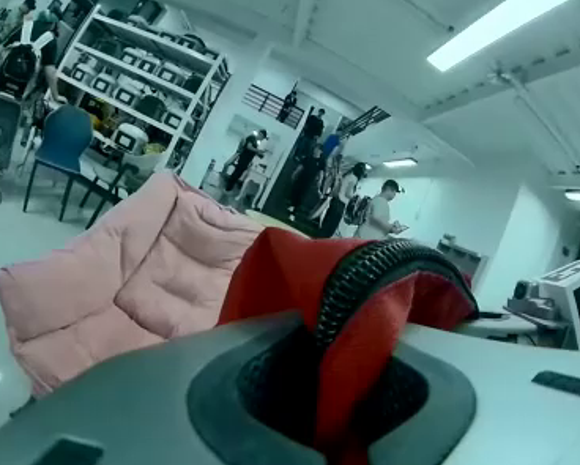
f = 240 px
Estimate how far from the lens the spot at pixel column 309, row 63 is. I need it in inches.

Estimated at 103 inches.

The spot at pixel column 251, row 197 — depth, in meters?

4.80 meters, roughly.

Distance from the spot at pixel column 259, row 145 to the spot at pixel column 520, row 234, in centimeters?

I'd say 476 centimeters.

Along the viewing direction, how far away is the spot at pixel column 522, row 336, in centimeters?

Approximately 15 centimeters.

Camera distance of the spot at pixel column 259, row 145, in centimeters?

Roughly 468 centimeters from the viewpoint.

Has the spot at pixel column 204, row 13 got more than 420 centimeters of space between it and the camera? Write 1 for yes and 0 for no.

0

